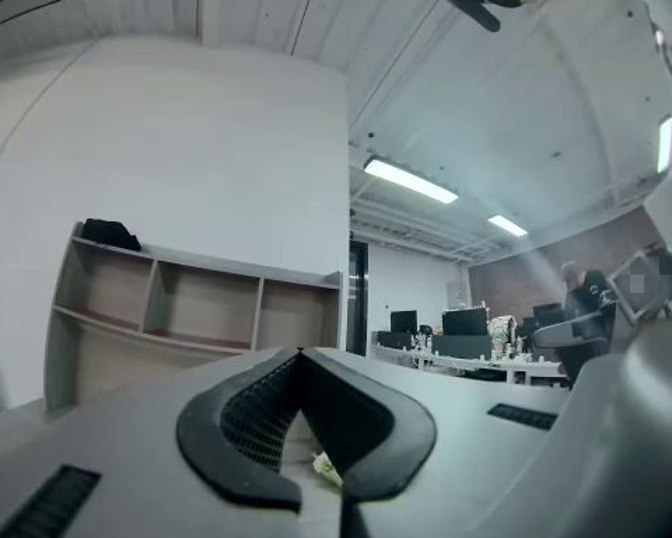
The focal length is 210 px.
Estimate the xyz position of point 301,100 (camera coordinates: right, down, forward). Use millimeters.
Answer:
(-163, -948, 946)

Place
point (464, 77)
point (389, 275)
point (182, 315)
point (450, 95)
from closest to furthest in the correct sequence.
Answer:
point (182, 315)
point (464, 77)
point (450, 95)
point (389, 275)

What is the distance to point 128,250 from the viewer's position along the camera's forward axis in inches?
16.13

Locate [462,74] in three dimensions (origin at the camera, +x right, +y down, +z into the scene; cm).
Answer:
(107.1, -144.0, 114.1)

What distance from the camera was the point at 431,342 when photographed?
253.4cm

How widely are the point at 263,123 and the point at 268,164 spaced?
0.829ft

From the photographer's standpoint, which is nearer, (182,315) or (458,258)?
(182,315)

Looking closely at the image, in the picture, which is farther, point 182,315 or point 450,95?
point 450,95

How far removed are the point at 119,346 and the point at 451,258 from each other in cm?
572.4

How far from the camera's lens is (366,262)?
402.9 cm

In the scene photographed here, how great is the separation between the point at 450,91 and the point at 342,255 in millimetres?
1732

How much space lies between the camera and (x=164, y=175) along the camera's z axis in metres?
0.580

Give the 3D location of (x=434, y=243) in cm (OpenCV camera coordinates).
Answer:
(206.9, -49.9, 427.5)

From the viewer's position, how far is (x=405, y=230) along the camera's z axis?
3.888 metres

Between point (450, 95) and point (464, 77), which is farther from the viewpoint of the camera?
point (450, 95)

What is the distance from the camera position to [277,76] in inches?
36.00

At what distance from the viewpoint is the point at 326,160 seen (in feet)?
3.036

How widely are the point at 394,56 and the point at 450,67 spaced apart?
45.5 centimetres

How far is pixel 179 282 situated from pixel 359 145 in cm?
207.7

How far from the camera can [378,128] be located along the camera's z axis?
1.746 metres

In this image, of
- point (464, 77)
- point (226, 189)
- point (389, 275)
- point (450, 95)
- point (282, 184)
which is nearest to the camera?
point (226, 189)

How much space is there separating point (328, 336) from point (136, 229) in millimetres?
763

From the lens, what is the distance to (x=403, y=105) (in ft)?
4.889
